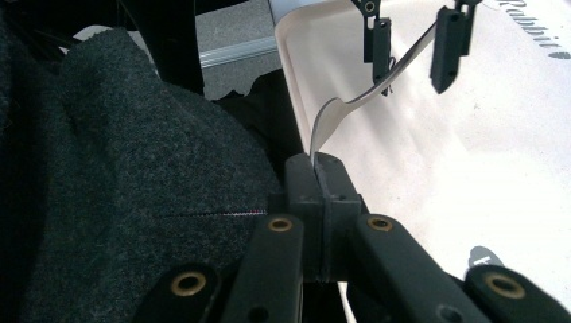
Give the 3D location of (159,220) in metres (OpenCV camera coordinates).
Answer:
(-0.070, 0.033, 0.164)

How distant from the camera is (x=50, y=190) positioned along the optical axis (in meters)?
0.190

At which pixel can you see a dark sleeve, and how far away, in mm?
(120, 135), 193 mm

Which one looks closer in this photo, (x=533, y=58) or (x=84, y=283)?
(x=84, y=283)

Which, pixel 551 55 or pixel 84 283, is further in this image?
pixel 551 55

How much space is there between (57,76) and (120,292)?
21.0cm

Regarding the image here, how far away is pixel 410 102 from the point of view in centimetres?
22.6

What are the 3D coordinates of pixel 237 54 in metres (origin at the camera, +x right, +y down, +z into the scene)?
(-0.208, -0.471, 1.290)

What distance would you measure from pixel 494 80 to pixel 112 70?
0.291 metres

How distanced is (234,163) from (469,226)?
0.158 m

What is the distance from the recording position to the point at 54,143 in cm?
20.5

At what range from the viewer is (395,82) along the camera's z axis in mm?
238

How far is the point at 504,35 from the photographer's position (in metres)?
0.247

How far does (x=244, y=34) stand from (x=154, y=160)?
4.306 ft

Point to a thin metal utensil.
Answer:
[336, 108]

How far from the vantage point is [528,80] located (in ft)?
0.726

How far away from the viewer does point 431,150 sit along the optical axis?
0.668ft

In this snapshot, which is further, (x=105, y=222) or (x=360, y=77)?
(x=360, y=77)

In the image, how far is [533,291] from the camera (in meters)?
0.054
